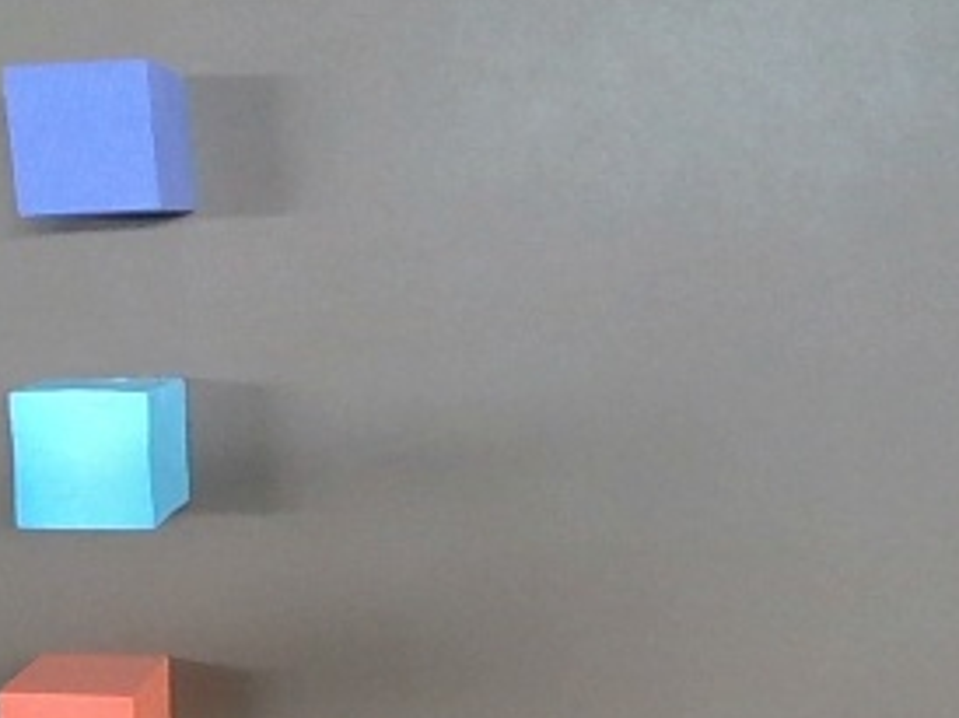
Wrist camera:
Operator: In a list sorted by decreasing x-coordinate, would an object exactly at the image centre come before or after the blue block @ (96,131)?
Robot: before
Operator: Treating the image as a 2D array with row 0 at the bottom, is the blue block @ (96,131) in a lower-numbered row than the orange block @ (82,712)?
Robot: no
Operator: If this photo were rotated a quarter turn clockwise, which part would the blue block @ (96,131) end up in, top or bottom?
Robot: top
